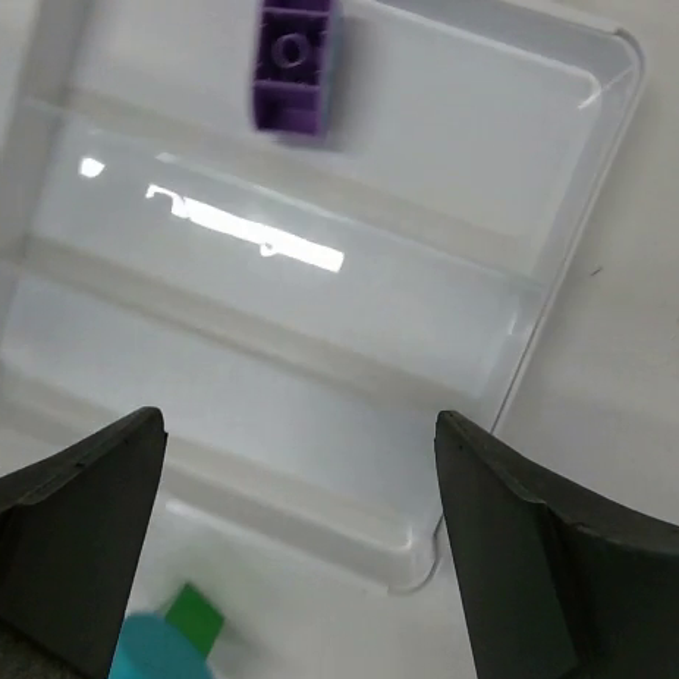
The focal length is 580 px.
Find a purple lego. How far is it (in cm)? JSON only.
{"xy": [298, 37], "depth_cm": 23.8}
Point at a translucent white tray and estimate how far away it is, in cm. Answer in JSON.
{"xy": [301, 299], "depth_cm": 29.5}
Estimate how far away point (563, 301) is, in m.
0.284
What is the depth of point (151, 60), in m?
0.287
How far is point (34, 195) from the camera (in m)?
0.304
